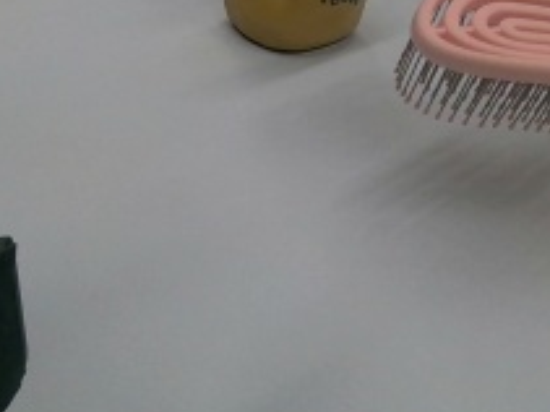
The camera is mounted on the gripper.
For this image, determine the depth of the surface at x=178, y=191. Answer in meters. Digits only.
Answer: 0.224
Camera-wise, the surface at x=413, y=50 or the surface at x=533, y=183, which is closer?
Answer: surface at x=413, y=50
depth from camera for the dark bristles at x=530, y=105
Answer in meters. Digits only.
Answer: 0.221
Give the depth of the surface at x=381, y=282 relative to the camera. Answer in meters. Digits only.
Answer: 0.202
What distance separates the surface at x=56, y=32 from the camera? Answer in meters. Digits only.
Answer: 0.313
What is the Euclidean distance between the surface at x=56, y=32 and the dark bristles at x=530, y=105? Answer in meters. Digits only.
Answer: 0.246
